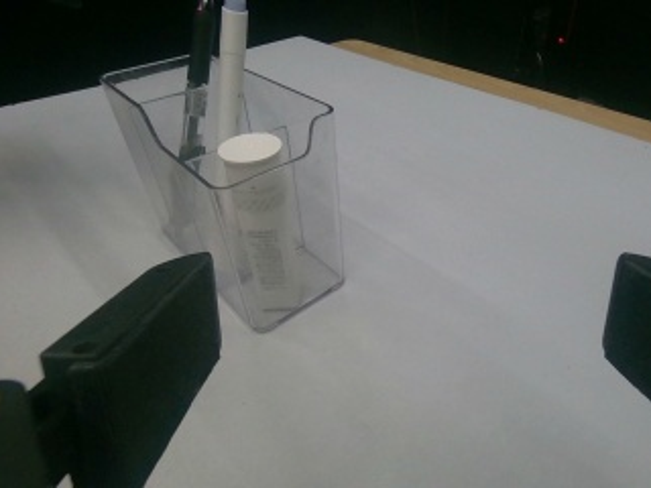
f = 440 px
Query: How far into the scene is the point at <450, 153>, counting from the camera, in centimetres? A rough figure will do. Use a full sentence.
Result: Measured from the camera, the point at <450, 153> is 36 cm away.
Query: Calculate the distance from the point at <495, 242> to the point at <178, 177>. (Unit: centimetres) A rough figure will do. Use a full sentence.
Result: The direct distance between the point at <495, 242> and the point at <178, 177> works out to 18 cm.
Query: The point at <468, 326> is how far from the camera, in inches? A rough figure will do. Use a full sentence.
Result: Relative to the camera, the point at <468, 326> sits at a depth of 9 in.
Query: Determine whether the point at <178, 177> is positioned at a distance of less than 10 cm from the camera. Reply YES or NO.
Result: NO
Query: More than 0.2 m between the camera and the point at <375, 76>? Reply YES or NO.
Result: YES
